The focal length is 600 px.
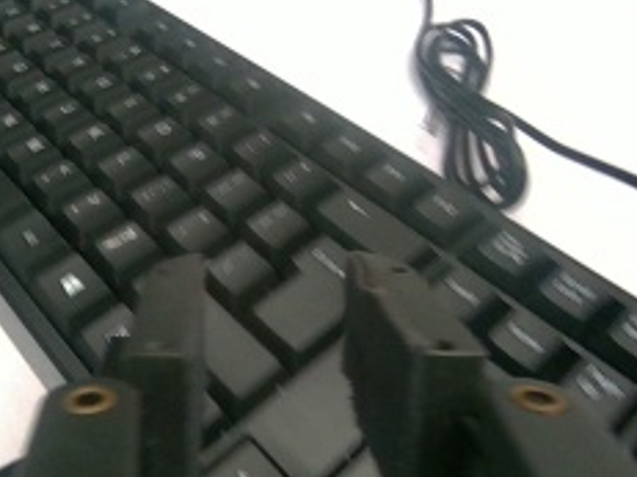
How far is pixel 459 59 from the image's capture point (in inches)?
11.07

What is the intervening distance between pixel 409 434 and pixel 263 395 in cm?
7.1

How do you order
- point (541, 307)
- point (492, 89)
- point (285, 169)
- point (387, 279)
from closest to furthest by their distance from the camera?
point (387, 279)
point (541, 307)
point (285, 169)
point (492, 89)

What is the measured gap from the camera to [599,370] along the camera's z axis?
0.15 m

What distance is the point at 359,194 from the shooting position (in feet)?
0.64

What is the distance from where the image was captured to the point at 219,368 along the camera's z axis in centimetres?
14.4

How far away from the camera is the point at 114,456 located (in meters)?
0.06

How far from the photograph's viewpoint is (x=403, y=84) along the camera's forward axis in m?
0.27

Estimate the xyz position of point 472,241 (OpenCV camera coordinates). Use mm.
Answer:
(43, 1, 181)

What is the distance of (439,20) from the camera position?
31.0 cm

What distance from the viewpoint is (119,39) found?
0.24 m

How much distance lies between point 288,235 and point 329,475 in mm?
68

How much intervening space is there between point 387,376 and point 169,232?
103mm

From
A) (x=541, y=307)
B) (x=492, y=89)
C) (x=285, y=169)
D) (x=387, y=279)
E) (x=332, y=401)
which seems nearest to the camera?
(x=387, y=279)

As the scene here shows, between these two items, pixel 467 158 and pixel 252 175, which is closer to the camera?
pixel 252 175

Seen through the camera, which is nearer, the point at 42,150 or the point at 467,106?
the point at 42,150

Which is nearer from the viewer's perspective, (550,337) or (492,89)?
(550,337)

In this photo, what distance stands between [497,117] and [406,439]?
0.555 ft

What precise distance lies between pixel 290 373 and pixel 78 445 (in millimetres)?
94

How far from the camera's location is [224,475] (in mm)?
127

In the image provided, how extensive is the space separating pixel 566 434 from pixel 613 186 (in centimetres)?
18.9

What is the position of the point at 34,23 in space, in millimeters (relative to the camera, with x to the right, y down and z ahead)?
(-121, -93, 245)

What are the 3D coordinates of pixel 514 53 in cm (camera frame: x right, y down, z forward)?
(8.7, -8.4, 29.5)
